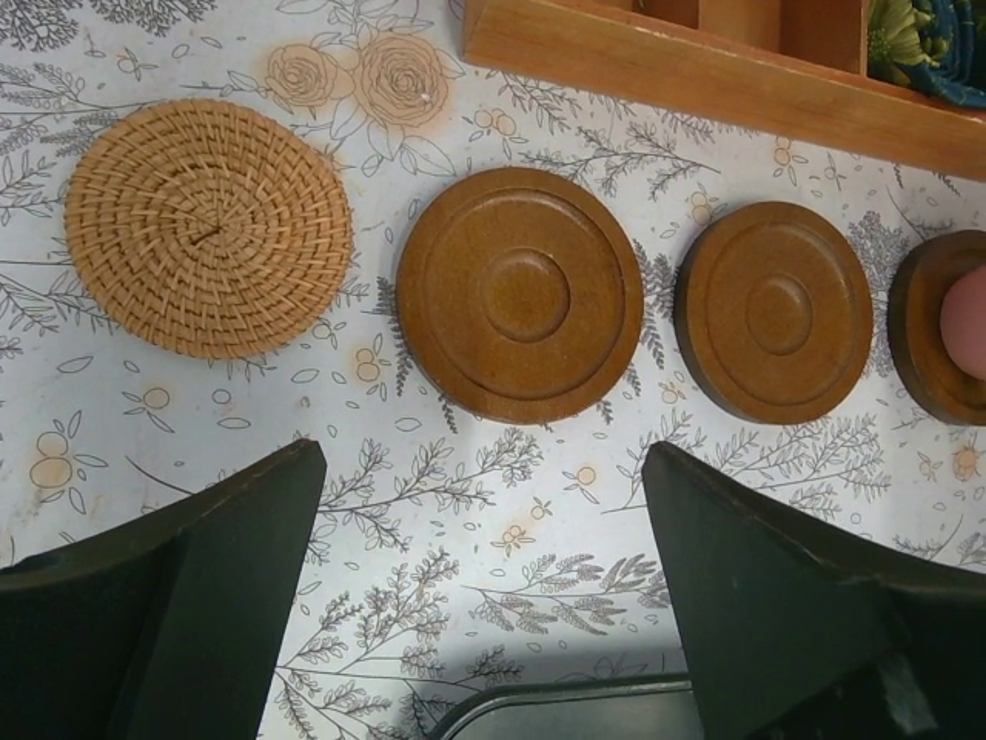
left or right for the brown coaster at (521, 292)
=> Right!
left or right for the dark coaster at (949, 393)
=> Right!
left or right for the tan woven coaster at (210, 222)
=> Left!
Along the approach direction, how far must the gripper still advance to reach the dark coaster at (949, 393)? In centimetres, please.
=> About 11.6 centimetres.
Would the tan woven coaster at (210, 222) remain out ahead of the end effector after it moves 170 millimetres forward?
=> No.
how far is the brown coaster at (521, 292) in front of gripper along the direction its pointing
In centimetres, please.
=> The brown coaster at (521, 292): 11.1 centimetres.
